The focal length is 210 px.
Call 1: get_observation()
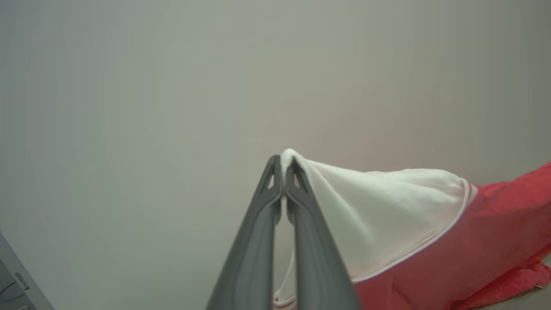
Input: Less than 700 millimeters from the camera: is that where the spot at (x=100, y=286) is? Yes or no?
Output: yes
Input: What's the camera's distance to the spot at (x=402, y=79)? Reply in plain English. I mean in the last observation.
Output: The distance from the camera to the spot at (x=402, y=79) comes out to 286 millimeters.
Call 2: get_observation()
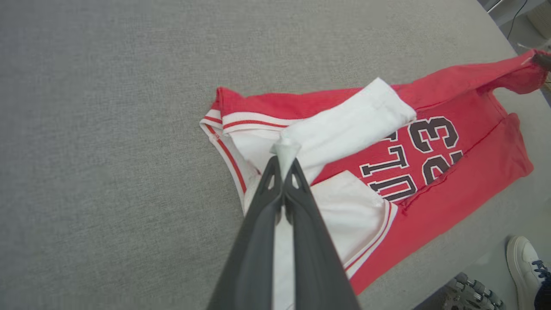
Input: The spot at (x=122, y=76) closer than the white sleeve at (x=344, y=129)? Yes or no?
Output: no
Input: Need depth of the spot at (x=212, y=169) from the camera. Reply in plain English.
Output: The spot at (x=212, y=169) lies at roughly 185 millimeters from the camera.
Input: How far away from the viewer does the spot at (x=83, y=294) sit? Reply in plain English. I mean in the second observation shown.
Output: The range from the camera to the spot at (x=83, y=294) is 143 millimeters.
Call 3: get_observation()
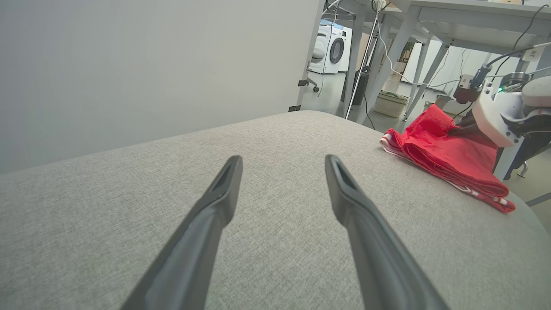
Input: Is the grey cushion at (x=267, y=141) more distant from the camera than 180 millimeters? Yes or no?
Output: yes
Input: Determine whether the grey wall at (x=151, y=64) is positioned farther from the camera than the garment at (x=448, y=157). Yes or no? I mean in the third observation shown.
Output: yes
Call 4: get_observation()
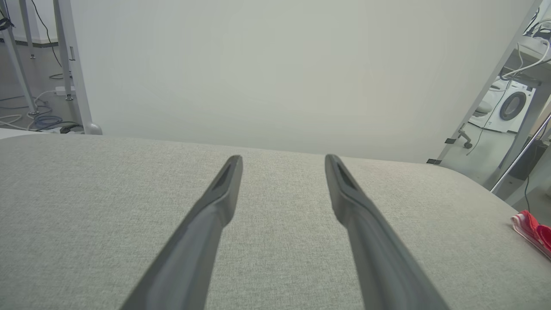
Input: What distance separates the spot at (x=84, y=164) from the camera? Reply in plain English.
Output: In this image, the depth of the spot at (x=84, y=164) is roughly 295 millimeters.
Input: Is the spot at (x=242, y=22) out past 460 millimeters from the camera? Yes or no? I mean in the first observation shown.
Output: no
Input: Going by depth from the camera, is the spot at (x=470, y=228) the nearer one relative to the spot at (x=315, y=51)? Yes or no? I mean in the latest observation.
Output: yes
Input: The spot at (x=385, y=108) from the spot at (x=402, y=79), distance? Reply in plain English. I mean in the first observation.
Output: Taking depth into account, the spot at (x=385, y=108) and the spot at (x=402, y=79) are 45 millimeters apart.
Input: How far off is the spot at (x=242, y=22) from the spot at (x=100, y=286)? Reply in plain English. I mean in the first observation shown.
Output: A straight line from the spot at (x=100, y=286) to the spot at (x=242, y=22) would be 496 millimeters long.
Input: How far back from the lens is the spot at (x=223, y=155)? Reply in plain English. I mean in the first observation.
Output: Relative to the camera, the spot at (x=223, y=155) sits at a depth of 294 millimeters.
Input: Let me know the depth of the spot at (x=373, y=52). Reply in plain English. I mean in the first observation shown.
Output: The spot at (x=373, y=52) appears at a camera distance of 272 millimeters.
